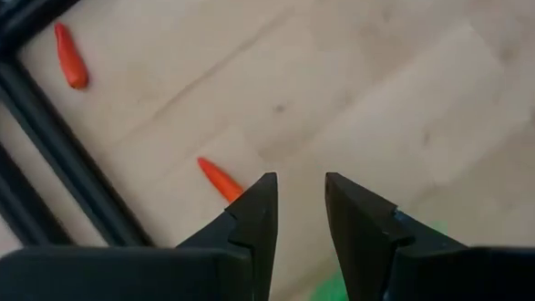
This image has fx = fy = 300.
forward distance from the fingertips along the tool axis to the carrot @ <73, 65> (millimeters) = 146
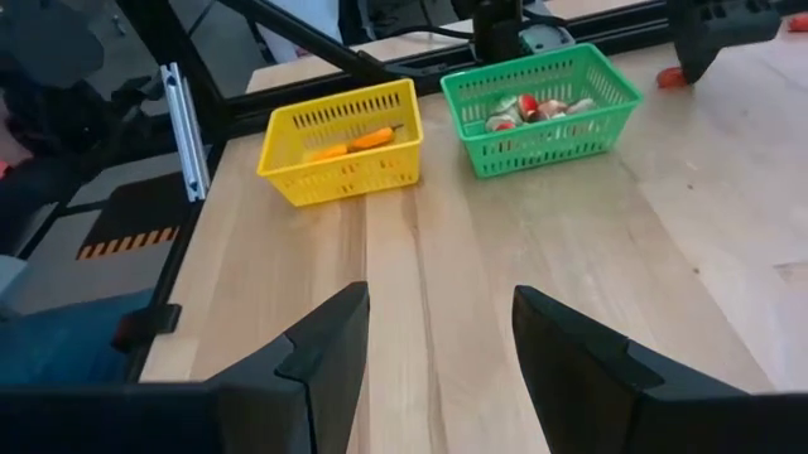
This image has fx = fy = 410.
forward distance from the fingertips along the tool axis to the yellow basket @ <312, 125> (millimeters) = 361
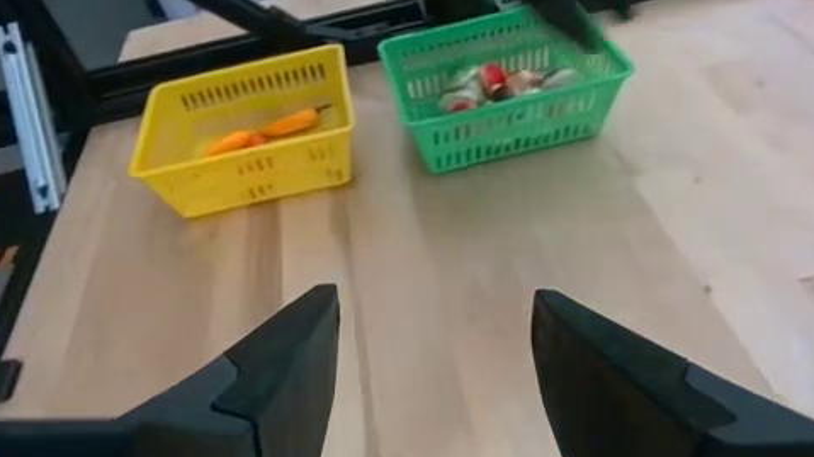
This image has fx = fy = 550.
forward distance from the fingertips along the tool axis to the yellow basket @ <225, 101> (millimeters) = 352
